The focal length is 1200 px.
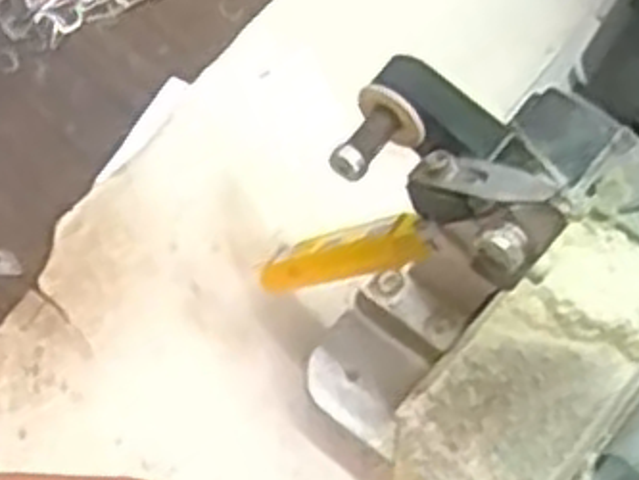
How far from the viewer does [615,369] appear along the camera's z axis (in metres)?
0.393

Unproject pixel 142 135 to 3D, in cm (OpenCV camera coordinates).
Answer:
(-6.4, -3.8, 43.2)

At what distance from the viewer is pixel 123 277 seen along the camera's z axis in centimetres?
40.9

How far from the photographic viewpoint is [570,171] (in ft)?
1.005

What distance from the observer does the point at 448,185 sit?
0.975ft

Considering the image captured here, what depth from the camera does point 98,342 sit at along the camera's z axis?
1.325 feet

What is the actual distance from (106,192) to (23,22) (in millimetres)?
83

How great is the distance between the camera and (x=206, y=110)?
1.429 feet

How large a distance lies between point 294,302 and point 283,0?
0.119 m

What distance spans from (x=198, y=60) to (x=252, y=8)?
3.0cm

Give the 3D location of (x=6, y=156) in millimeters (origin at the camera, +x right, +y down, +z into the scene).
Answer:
(-113, -31, 428)

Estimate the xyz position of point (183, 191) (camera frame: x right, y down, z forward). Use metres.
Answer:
(-0.048, -0.017, 0.421)

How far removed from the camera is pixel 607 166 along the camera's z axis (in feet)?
1.293

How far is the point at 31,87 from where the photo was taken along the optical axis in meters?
0.440

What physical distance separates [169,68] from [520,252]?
0.674 ft

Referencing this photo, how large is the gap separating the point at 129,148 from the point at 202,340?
0.077 metres

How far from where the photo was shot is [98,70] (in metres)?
0.446

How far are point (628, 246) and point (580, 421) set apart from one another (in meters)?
0.059
